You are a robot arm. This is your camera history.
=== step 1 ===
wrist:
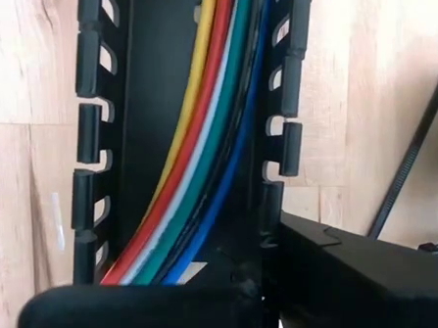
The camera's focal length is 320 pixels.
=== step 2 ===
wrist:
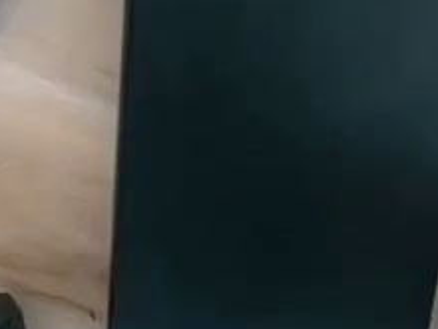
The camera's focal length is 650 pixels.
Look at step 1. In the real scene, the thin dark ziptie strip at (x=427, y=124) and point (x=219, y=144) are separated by 8.9cm, point to point.
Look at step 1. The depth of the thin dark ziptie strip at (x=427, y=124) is 12.5cm.
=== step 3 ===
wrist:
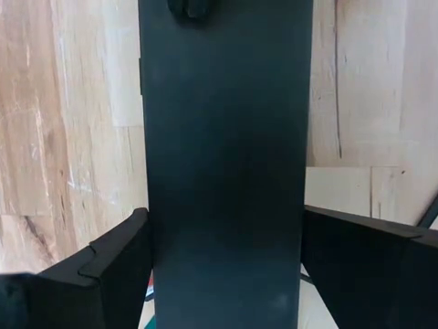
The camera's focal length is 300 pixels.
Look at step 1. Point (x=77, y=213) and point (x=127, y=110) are 4.0cm apart.
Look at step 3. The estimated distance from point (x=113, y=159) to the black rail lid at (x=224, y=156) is 8.9cm.
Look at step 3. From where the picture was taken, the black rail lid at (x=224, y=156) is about 8.9cm away.
